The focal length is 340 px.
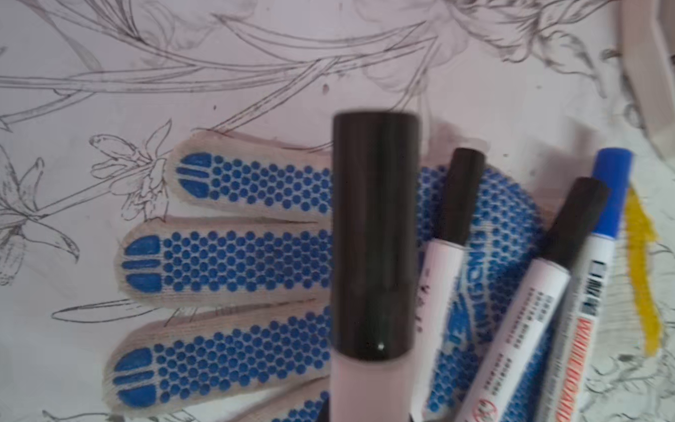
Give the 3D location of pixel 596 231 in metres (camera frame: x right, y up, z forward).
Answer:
(0.104, -0.008, 0.127)

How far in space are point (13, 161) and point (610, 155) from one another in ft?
0.755

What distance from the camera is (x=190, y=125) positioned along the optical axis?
140 mm

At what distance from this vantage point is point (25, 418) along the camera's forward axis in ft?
0.426

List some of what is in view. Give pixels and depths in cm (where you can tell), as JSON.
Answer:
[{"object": "blue-dotted glove", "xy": [235, 260], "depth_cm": 13.0}, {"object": "capped pen", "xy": [373, 296]}]

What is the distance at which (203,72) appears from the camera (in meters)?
0.141

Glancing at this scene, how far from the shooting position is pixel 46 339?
0.132 meters

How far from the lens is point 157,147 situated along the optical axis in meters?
0.138

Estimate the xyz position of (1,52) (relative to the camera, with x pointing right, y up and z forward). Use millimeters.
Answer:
(-124, 55, 138)

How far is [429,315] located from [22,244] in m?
0.152

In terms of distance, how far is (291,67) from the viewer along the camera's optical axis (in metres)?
0.143

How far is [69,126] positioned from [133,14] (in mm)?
47

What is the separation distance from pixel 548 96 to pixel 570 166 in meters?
0.032

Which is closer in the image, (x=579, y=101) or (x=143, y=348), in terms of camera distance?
(x=143, y=348)

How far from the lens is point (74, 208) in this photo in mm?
135

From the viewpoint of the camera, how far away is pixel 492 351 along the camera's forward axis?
0.124m
